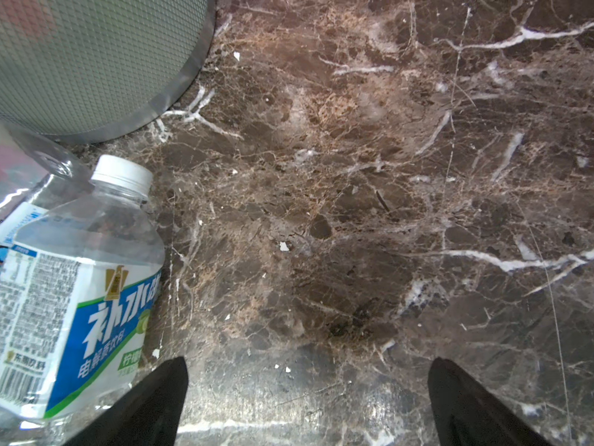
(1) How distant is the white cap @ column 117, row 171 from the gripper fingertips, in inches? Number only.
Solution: 6.1
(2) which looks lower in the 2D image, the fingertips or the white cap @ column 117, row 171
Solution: the fingertips
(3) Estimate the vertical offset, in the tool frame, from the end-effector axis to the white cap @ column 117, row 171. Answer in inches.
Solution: up 1.9
